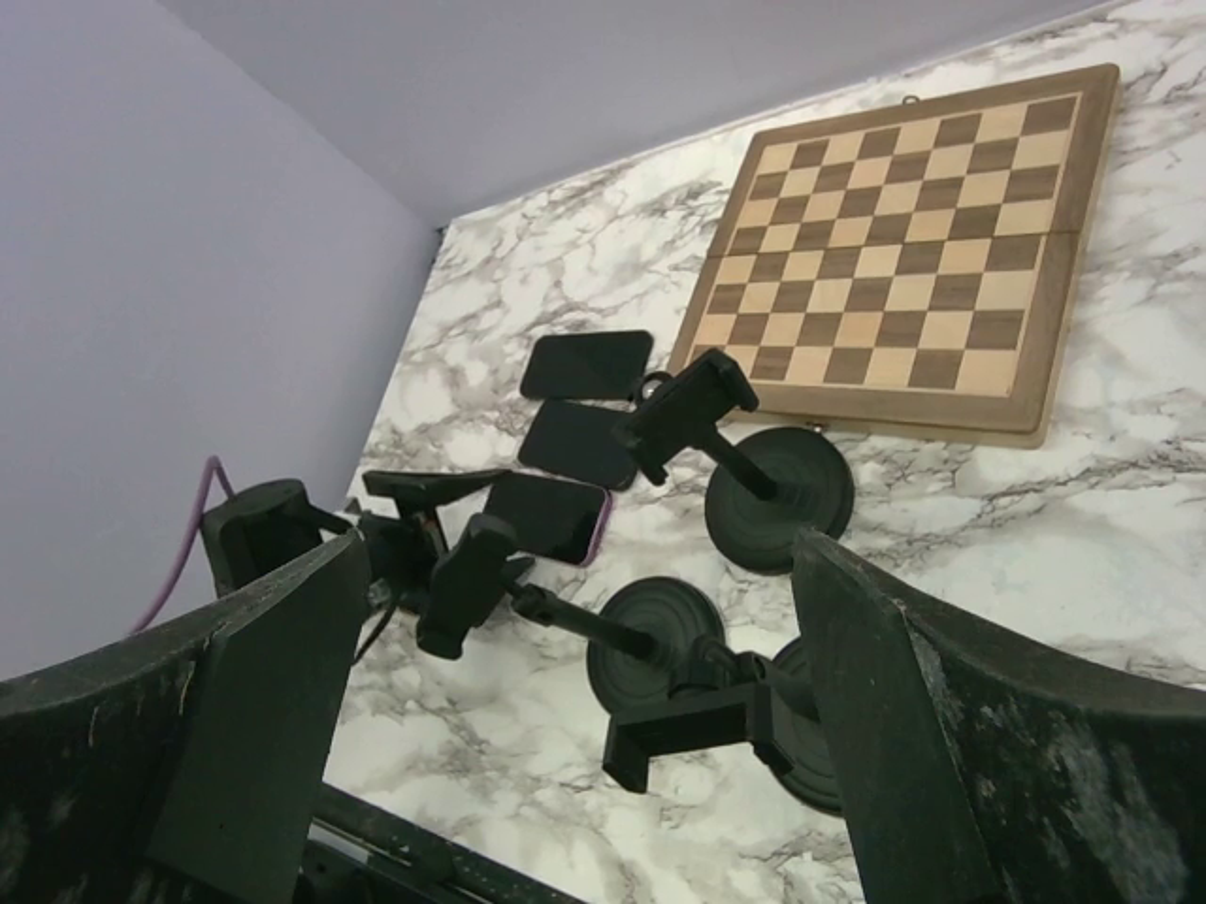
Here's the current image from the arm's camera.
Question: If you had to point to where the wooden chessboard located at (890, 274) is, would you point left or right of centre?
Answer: Right.

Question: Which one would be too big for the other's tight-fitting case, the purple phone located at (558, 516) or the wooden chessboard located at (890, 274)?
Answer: The wooden chessboard.

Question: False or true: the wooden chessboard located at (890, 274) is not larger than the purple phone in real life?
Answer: False.

